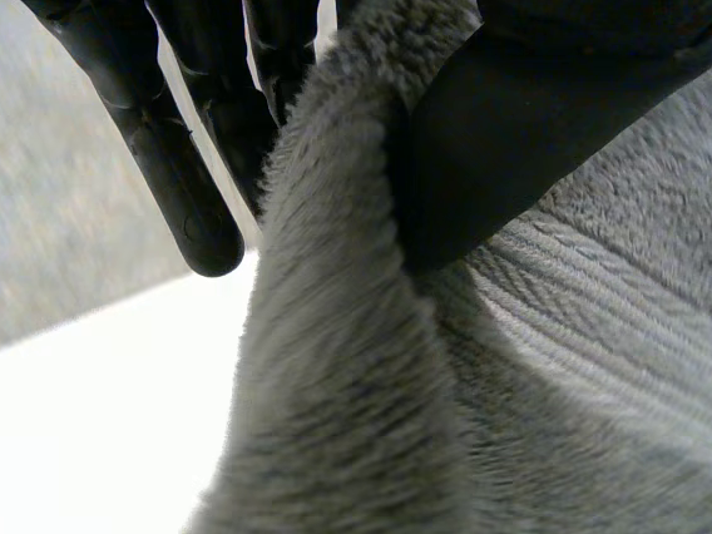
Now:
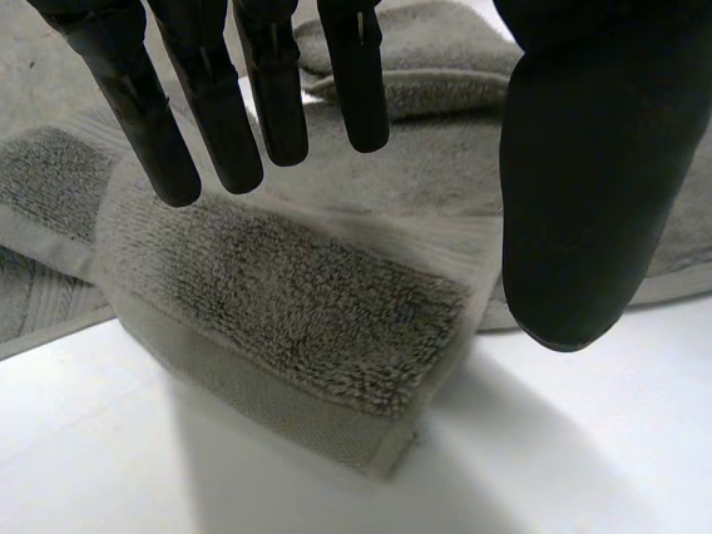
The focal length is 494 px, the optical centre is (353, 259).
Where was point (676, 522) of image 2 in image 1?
out of view
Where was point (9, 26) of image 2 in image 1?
[54, 211]
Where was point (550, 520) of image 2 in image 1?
out of view
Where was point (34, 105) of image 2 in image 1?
[64, 276]
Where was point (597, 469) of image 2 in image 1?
out of view
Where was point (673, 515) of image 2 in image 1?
out of view
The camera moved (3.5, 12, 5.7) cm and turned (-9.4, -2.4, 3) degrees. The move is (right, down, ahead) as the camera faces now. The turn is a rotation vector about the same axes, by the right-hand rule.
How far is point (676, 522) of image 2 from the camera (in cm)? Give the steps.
Same point in image 1: out of view, so can't triangulate
Depth by eye ≈ 16.5 cm
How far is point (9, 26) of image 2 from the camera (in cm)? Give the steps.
Same point in image 1: (54, 211)
Lens distortion: small
Without the rotation = (54, 211) rotated by (9.4, 2.4, -3) degrees = (70, 145)
Disparity in y = 145 − 26 = 119 px
Pixels from centre = 145 − 259 = -114 px
Depth = (focal length × move down − pixels from centre × move ahead) ÷ disparity = (494 × 12 − (-114) × 5.7) ÷ 119 = (5928 − (-649.8)) ÷ 119 = 6577.8 ÷ 119 = 55.3 cm
